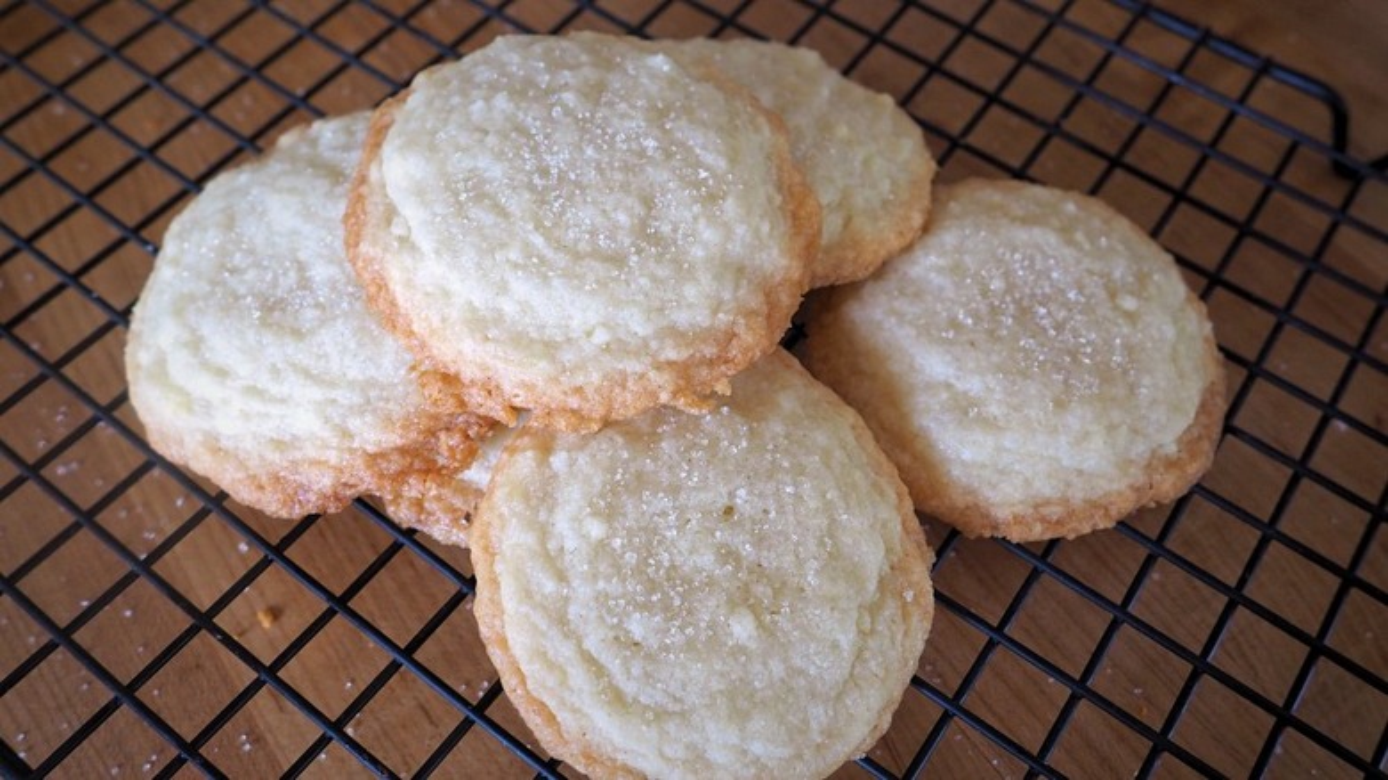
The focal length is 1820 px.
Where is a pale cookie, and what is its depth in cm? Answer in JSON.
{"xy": [582, 228], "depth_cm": 28.5}
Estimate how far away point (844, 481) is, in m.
0.295
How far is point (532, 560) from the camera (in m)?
0.284
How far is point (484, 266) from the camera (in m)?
0.282
